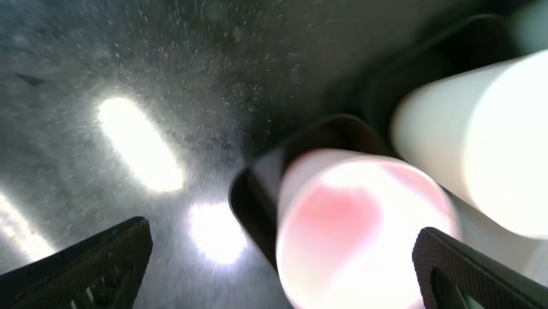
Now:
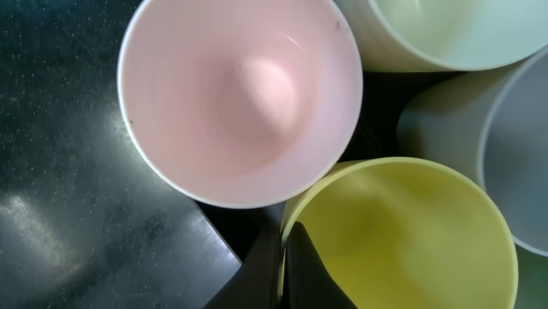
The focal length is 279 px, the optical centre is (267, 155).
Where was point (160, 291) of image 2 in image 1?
out of view
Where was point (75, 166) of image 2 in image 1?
[156, 232]
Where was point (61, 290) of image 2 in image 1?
out of view
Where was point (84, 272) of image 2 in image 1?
out of view
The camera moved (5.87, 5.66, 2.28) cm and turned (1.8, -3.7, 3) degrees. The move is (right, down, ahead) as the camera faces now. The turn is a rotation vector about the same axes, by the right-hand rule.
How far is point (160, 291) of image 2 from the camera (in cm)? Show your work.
In image 1: out of view, so can't triangulate
Depth by eye ≈ 18.6 cm
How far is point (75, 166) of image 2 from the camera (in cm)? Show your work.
In image 1: (156, 232)
Lens distortion: small
Without the rotation = (156, 232) rotated by (-1.8, 3.7, -3) degrees = (180, 245)
Parallax in x = 180 − 75 = 105 px
Pixels from centre = 180 − 267 = -87 px
Depth = (focal length × move right − pixels from centre × move ahead) / parallax = (279 × 5.87 − (-87) × 2.28) / 105 = (1637.73 − (-198.36)) / 105 = 1836.09 / 105 = 17.5 cm
